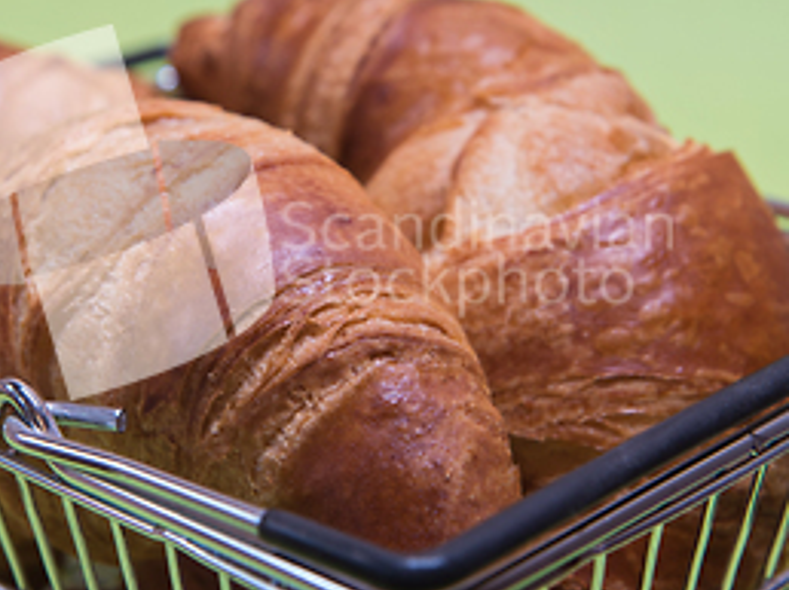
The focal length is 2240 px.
Which of these two is further from the camera: the croissant located at (x=374, y=65), the baked pastry located at (x=237, y=408)? Answer in a sentence. In terms of distance to the camera, between the croissant located at (x=374, y=65) and the baked pastry located at (x=237, y=408) the larger belongs to the croissant.
